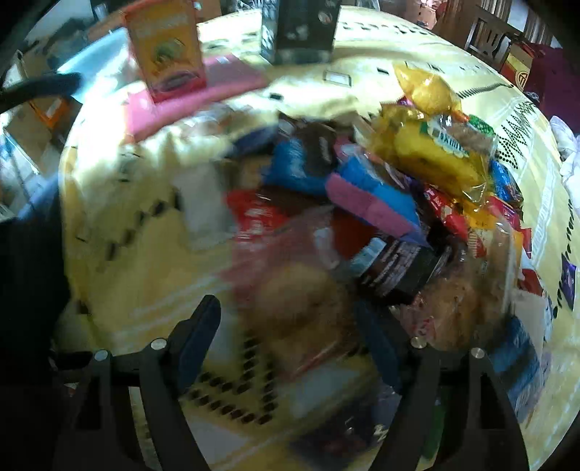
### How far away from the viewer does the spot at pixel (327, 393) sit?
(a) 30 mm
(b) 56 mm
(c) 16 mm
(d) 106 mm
d

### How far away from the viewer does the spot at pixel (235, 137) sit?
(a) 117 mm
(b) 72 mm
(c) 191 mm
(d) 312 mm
c

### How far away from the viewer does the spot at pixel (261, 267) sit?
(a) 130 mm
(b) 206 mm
a

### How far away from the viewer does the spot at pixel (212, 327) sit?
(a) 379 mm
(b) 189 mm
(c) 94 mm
c

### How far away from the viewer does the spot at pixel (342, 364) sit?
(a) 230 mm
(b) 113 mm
b

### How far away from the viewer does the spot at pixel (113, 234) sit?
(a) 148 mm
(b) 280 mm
a

